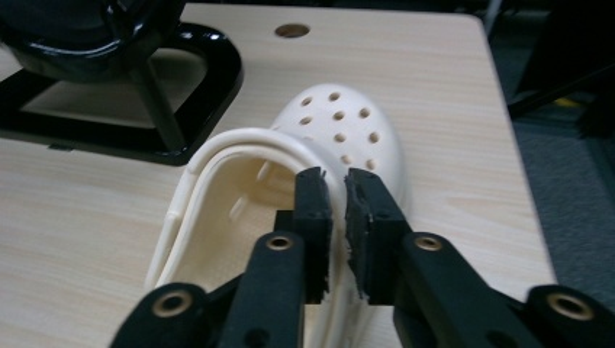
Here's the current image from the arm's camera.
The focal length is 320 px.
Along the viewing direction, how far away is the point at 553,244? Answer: 33.8 inches or so.
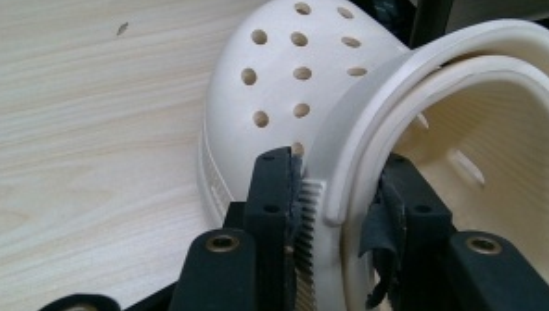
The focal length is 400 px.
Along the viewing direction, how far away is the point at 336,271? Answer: 3.4 inches or so.
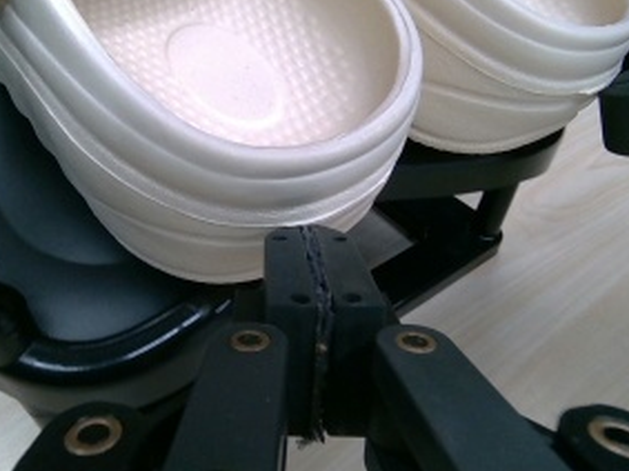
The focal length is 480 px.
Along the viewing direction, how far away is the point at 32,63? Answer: 4.3 inches or so.
